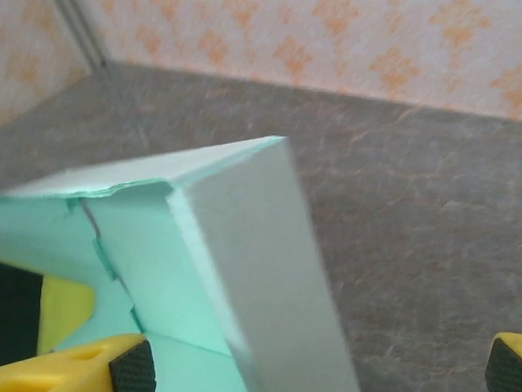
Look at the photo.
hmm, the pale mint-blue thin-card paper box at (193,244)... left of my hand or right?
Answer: left
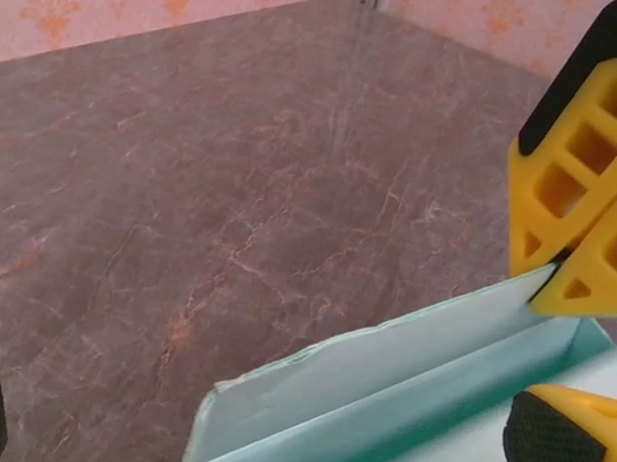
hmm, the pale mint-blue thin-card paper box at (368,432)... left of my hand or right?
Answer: right
